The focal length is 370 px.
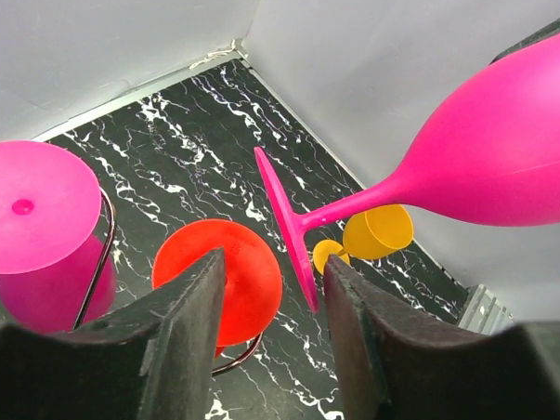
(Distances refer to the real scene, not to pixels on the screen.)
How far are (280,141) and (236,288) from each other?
556 mm

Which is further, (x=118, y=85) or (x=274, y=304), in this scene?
(x=118, y=85)

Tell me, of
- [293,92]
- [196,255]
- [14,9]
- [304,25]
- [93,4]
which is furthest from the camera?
[293,92]

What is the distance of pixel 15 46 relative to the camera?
444 millimetres

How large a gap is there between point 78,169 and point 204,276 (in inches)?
5.23

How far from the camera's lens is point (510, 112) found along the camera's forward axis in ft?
0.45

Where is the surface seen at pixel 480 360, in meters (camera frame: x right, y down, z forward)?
(0.022, 0.017, 0.040)

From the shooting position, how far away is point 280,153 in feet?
2.36

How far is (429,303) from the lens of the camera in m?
0.70

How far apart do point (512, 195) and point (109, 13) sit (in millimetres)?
571

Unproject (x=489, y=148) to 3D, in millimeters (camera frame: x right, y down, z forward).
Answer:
(81, -24, 140)

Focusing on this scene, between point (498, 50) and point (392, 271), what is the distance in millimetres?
403

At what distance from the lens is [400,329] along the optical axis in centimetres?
7.1

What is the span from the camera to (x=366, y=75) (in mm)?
670

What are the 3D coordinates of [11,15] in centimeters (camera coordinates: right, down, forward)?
(-31.0, -22.5, 41.5)

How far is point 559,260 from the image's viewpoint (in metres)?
0.65

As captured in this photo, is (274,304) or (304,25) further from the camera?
(304,25)

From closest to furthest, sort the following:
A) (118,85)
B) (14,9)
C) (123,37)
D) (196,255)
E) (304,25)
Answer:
(196,255)
(14,9)
(123,37)
(118,85)
(304,25)

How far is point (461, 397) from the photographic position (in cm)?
4.4

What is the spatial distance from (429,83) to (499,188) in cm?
53.0

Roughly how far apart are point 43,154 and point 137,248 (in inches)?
13.91

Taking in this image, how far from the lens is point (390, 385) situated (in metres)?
0.06

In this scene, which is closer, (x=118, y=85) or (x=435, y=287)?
(x=118, y=85)
